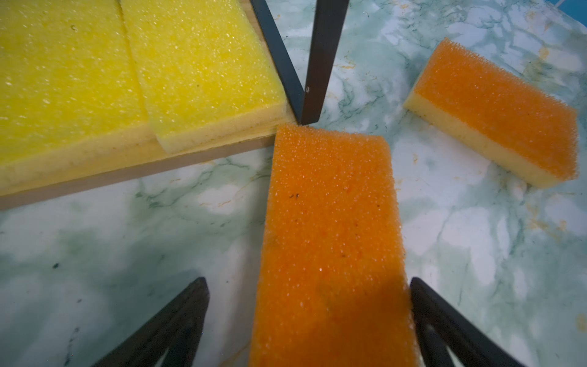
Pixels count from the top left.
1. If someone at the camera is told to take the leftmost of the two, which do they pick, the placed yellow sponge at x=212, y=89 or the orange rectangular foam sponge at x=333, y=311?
the placed yellow sponge
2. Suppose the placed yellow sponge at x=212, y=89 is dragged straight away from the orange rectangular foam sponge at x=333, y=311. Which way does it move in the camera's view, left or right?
left
